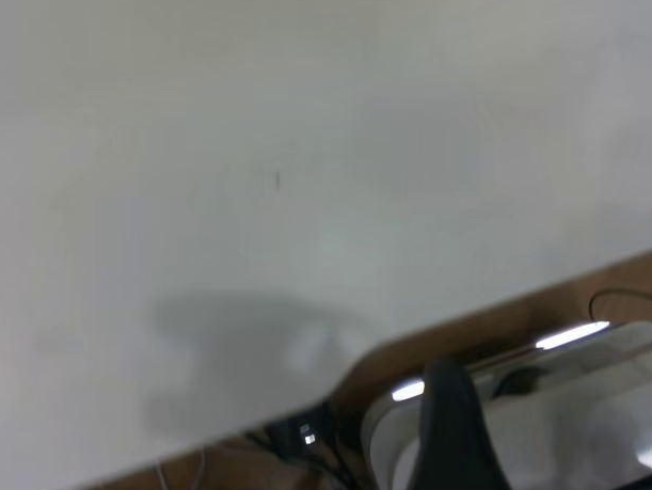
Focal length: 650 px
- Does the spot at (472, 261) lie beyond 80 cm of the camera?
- Nope.
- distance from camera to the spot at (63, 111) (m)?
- 0.446 m.
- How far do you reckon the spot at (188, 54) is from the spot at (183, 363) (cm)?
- 21.3 cm.
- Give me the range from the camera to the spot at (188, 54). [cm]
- 45.8 cm.
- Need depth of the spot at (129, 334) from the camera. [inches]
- 17.5 in.
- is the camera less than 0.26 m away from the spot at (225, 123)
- Nope.
